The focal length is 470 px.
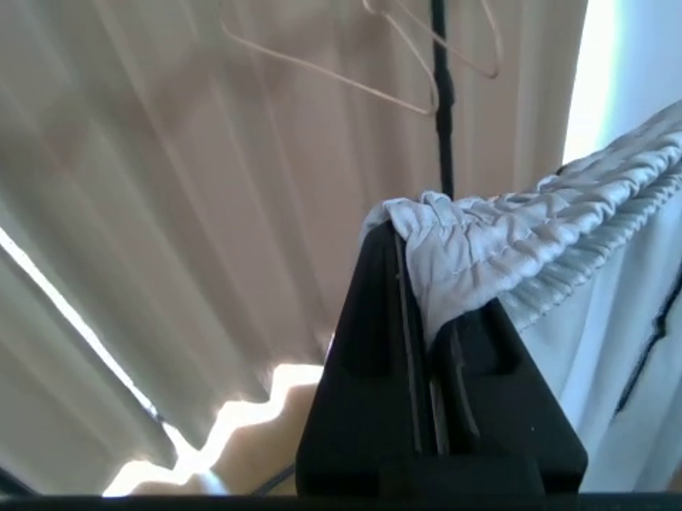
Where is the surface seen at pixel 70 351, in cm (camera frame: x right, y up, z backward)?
(-52.0, -18.6, -93.4)

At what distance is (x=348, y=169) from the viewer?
40.47 inches

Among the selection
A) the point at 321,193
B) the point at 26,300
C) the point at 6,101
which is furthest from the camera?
the point at 321,193

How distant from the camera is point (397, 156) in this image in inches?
42.41

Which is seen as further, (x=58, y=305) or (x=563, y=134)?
(x=563, y=134)

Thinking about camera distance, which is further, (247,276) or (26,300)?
(247,276)

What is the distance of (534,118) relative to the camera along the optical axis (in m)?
1.260

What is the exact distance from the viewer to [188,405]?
1.153m

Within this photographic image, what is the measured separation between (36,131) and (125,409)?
24.75 inches

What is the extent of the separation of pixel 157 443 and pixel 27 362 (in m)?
0.365

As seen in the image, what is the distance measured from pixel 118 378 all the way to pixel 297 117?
0.664 m

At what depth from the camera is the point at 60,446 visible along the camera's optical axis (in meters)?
1.033

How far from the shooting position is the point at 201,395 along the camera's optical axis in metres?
1.164

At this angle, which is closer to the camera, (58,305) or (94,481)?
(58,305)

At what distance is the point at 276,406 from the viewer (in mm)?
1208

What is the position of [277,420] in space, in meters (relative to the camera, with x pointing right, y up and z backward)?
(-0.156, -0.414, -1.173)

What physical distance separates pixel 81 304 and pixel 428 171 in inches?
31.81

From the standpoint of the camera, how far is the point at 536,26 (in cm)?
110.3

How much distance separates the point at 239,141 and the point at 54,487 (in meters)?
0.872

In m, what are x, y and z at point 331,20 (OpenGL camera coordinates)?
(-0.016, 0.432, -0.852)

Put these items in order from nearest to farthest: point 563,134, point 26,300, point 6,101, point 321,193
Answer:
point 6,101 → point 26,300 → point 321,193 → point 563,134

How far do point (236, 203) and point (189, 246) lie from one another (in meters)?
0.125

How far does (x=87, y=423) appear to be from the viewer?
105.3 centimetres
